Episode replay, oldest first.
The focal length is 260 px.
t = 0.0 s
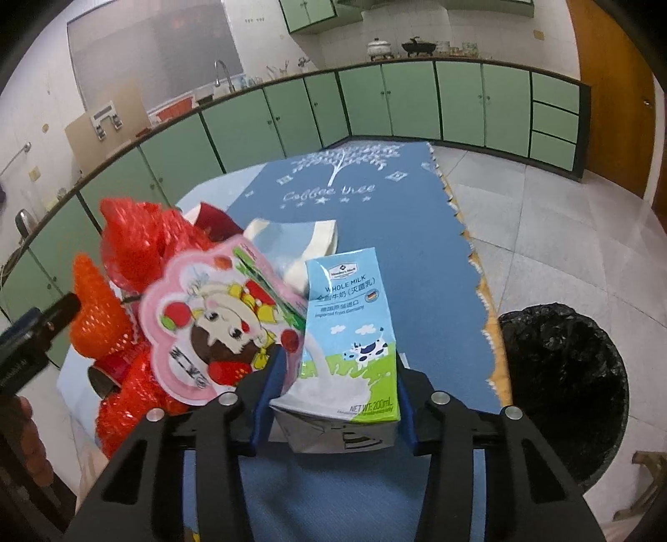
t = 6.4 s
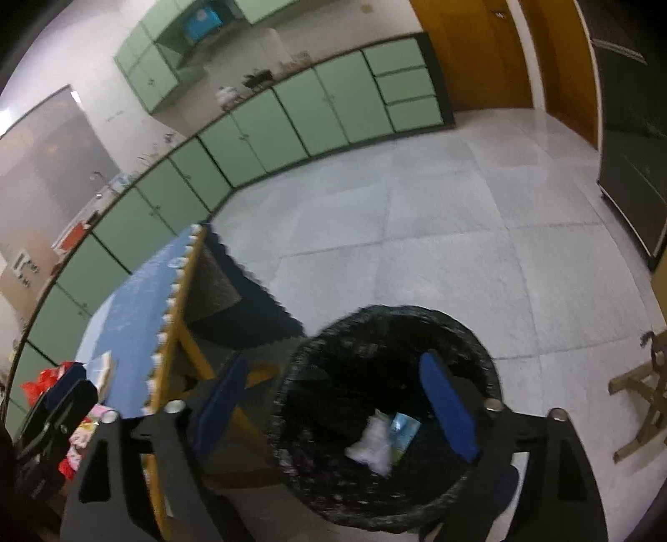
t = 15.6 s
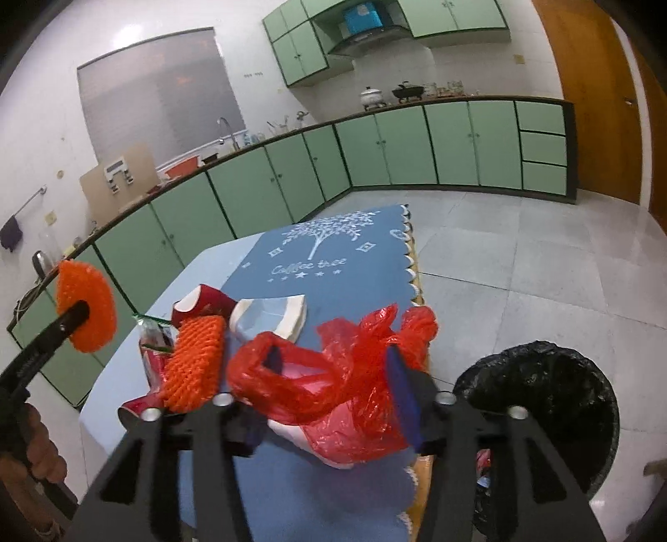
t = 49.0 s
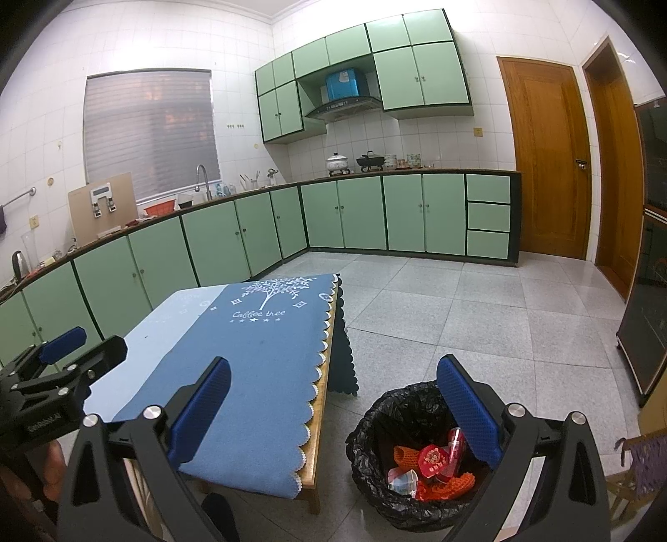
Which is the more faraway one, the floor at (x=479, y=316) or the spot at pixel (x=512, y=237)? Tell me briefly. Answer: Farther: the spot at pixel (x=512, y=237)
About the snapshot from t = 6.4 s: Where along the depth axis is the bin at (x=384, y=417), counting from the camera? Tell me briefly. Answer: About 0.45 m.
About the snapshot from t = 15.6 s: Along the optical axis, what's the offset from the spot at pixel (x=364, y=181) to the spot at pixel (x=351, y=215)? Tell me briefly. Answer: About -1.86 m.
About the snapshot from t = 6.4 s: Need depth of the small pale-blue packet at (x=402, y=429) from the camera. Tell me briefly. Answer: Somewhere near 0.43 m.
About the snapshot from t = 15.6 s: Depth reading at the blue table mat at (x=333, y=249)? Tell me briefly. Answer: 0.43 m or so.
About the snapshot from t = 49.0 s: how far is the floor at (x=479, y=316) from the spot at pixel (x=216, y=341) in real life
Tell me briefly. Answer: Around 1.32 m.
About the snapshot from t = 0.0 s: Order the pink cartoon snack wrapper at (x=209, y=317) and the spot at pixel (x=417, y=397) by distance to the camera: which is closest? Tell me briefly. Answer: The spot at pixel (x=417, y=397) is in front.
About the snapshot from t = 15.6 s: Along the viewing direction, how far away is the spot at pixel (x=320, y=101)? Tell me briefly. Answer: The spot at pixel (x=320, y=101) sits about 2.55 m away.
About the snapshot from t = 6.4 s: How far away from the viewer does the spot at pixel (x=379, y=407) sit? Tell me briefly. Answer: Roughly 0.46 m from the viewpoint.
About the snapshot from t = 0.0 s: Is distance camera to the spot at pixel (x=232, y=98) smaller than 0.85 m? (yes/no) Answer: no
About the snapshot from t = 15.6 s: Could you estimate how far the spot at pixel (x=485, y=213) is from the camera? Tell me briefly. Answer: Depth: 1.42 m.
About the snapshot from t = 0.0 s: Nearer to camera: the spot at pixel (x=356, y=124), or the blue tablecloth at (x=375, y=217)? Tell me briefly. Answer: Closer: the blue tablecloth at (x=375, y=217)
